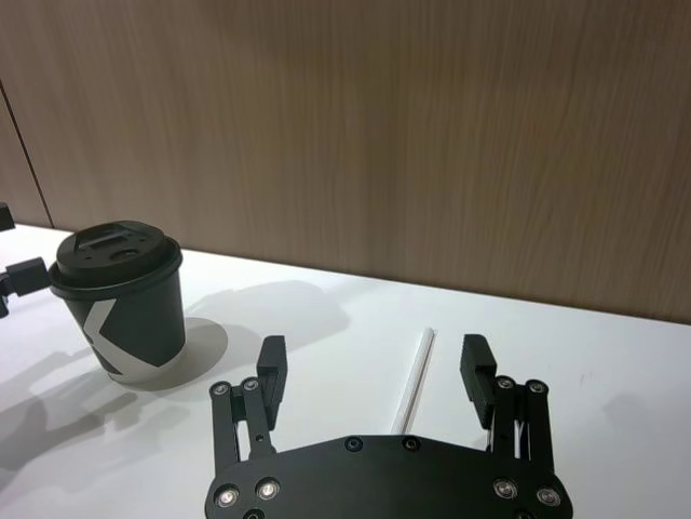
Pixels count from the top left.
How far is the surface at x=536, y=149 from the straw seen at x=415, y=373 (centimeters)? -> 21.0
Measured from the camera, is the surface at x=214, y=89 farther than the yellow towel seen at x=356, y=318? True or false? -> Not in this picture
